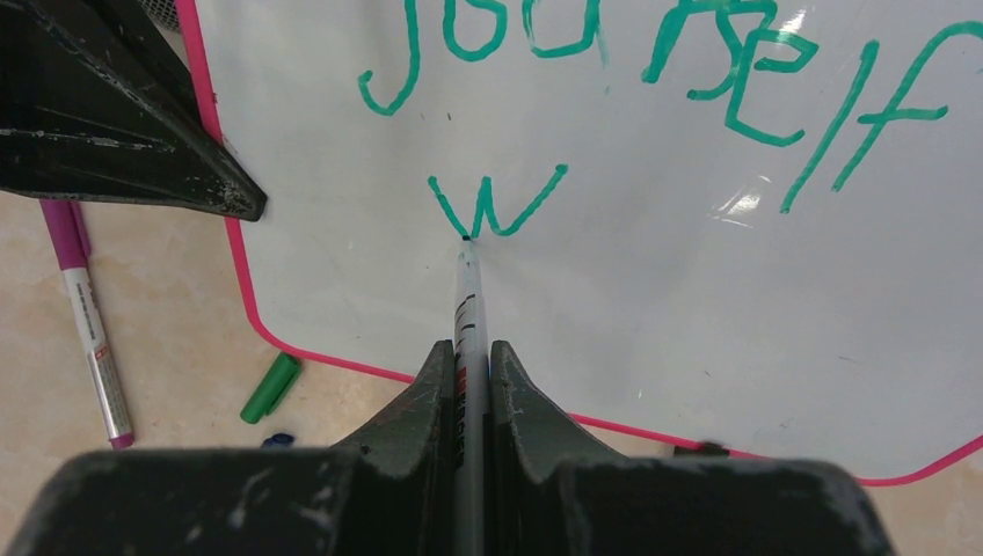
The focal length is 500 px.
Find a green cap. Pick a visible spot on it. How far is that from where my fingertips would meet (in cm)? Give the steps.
Where the fingertips would meet: pixel (478, 350), depth ~ 14.9 cm
Green cap: pixel (284, 370), depth ~ 26.8 cm
Forward = object depth - fingertip depth = 26.8 - 14.9 = 11.9 cm
Right of the fingertips ~ -10.7 cm
Down from the fingertips ~ 2.7 cm
Straight-line distance = sqrt(forward**2 + right**2 + down**2) = sqrt(11.9**2 + (-10.7)**2 + 2.7**2) = 16.2 cm
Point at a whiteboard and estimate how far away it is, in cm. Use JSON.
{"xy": [735, 306], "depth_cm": 19.5}
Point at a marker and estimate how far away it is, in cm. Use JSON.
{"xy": [63, 214], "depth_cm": 26.4}
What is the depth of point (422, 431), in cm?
7.8
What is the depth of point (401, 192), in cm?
18.1
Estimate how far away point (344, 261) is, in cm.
20.8
